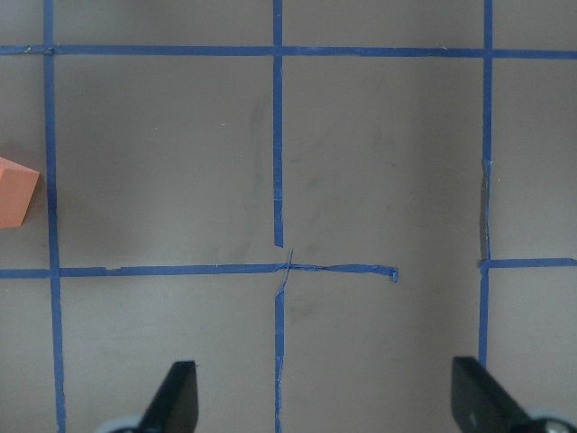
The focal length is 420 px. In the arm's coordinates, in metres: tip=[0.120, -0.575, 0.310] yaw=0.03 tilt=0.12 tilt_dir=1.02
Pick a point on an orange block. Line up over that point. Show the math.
Orange block: pixel (19, 179)
Spot straight below the gripper: (285, 270)
Offset right in the image ≈ -0.262 m
Offset up in the image ≈ 0.103 m
Image right, in the arm's axes = (cos(yaw), sin(yaw)) = (cos(0.03), sin(0.03)) = (1.000, 0.030)
Image up, in the arm's axes = (-sin(yaw), cos(yaw)) = (-0.030, 1.000)
Move = offset right * image right + offset up * image up = -0.262 * (1.000, 0.030) + 0.103 * (-0.030, 1.000) = (-0.265, 0.095) m
New position = tip + move = (0.120, -0.575) + (-0.265, 0.095) = (-0.145, -0.480) m
Length of the move = sqrt((-0.265)^2 + 0.095^2) = 0.282 m
Lined up to begin with (within 0.02 m)? 0.282 >= 0.02, so no
